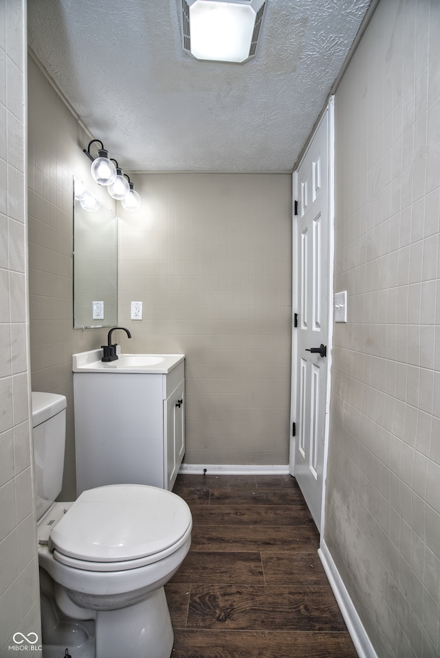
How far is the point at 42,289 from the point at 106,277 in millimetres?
637

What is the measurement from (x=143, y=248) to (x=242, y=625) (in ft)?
6.85

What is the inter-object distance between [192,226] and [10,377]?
170cm

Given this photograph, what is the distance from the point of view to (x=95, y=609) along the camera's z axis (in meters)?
0.82

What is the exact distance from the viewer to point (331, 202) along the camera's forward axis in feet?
4.23

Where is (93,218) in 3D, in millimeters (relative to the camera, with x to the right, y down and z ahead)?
(-778, -680, 1693)

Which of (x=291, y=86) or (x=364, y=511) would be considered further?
(x=291, y=86)

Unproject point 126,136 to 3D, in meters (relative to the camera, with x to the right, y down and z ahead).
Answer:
(-0.56, -1.15, 1.64)

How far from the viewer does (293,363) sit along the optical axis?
6.60ft

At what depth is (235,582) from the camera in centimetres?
119

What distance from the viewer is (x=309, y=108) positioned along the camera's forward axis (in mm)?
1409

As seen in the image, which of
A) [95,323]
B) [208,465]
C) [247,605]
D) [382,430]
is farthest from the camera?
[208,465]

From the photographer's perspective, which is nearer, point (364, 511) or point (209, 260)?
point (364, 511)

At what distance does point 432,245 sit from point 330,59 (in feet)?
3.42

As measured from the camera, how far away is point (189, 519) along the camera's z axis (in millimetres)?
940

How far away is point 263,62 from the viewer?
1.16 meters

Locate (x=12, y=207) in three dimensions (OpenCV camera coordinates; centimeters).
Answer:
(-45, -26, 59)

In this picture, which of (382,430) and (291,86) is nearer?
(382,430)

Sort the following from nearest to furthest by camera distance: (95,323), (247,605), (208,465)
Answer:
1. (247,605)
2. (95,323)
3. (208,465)

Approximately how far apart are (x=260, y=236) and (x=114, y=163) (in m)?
1.09

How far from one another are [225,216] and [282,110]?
0.73 metres

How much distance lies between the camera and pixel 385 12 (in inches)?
33.9

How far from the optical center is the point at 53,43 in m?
1.10
